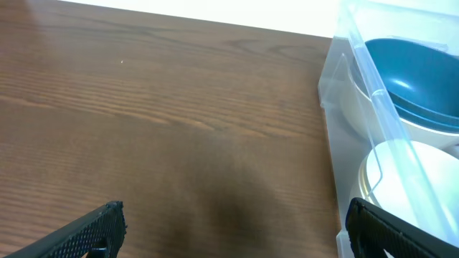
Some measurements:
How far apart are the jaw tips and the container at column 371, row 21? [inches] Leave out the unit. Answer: 14.8
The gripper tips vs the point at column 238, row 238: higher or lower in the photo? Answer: higher
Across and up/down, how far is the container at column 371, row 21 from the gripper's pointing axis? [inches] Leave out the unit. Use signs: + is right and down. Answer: [8.2, -2.6]
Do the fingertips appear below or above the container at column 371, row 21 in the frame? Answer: below
